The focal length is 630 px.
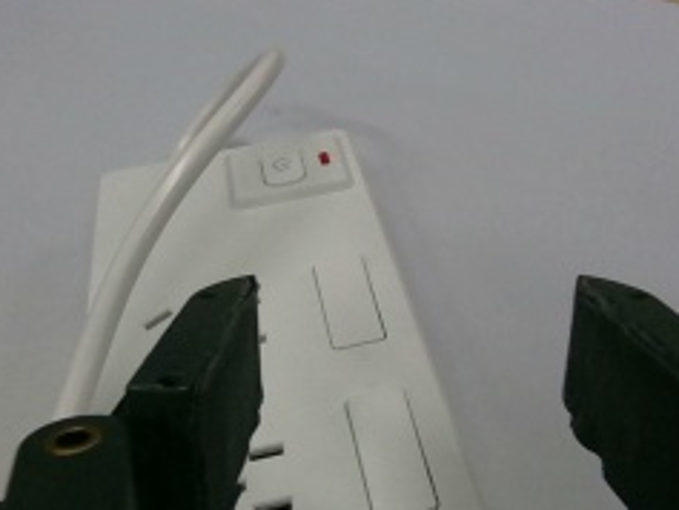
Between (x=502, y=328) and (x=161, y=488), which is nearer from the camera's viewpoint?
(x=161, y=488)

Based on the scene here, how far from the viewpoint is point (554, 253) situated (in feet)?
0.66

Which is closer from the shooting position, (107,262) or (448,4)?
(107,262)

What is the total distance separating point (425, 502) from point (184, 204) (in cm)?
11.7

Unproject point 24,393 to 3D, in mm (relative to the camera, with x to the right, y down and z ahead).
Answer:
(-91, 40, 180)

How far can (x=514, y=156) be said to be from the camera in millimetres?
237

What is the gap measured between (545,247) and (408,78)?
0.12 metres

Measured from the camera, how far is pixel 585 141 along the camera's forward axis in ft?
0.79

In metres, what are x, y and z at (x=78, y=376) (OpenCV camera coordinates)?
(-0.057, 0.027, 0.138)

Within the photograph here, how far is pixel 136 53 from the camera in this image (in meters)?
0.32

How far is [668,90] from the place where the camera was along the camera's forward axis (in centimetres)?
25.9

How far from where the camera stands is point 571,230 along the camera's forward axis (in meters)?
0.21

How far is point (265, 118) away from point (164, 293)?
0.12 metres

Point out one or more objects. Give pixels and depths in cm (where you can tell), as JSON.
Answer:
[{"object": "round white cable", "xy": [161, 216]}, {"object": "small red indicator", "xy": [325, 156], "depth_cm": 20.2}, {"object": "square power button", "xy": [282, 170], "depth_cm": 19.9}, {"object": "white plastic power strip", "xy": [328, 411], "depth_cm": 14.1}]

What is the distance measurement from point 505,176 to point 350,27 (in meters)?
0.14

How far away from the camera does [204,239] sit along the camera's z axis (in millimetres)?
183

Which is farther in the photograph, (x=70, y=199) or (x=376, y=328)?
(x=70, y=199)

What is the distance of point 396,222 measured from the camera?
0.714 ft
